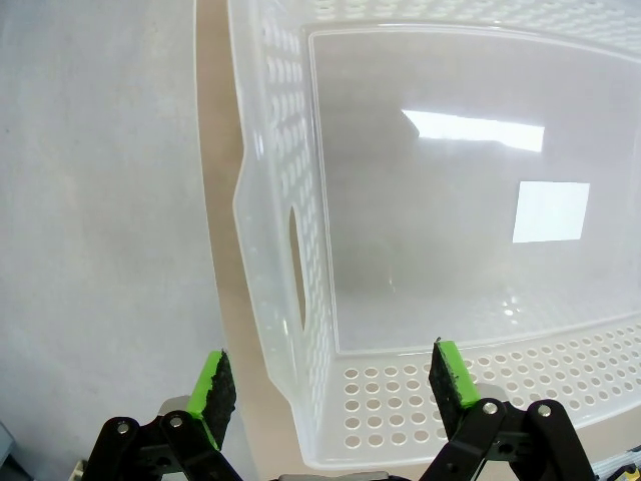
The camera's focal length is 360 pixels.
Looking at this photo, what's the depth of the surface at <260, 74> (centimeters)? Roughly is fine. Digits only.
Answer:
9
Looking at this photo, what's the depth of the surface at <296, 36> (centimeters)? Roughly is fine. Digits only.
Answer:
13
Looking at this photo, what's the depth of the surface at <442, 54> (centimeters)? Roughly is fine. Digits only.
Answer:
15
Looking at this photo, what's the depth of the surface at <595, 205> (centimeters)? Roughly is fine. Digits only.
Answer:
17
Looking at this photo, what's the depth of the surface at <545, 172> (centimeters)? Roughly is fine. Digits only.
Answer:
16
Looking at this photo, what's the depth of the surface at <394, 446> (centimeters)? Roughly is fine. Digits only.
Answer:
16
